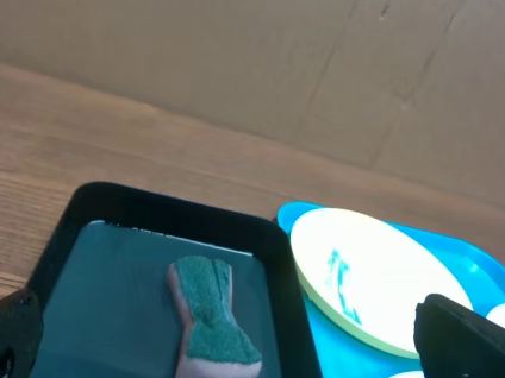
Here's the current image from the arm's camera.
### Where is the turquoise tray @ x=356, y=365 left-right relative to the gripper fingers, and how far?
99 mm to the right

### If I want the fingers aimed exactly at the sponge @ x=219, y=357, how do I shift them without going forward?
6 mm to the left; 138 mm down

### What's the approach distance from the fingertips to the pale plate @ x=369, y=273?
243 mm

### Fingertips to the black tray @ x=107, y=346: how far?
190 mm

### Give the along-axis distance from the fingertip plane to the turquoise tray @ x=356, y=365.
133 mm

### Estimate the left/right move needed to align the gripper with the pale plate @ x=369, y=273.
144 mm to the right

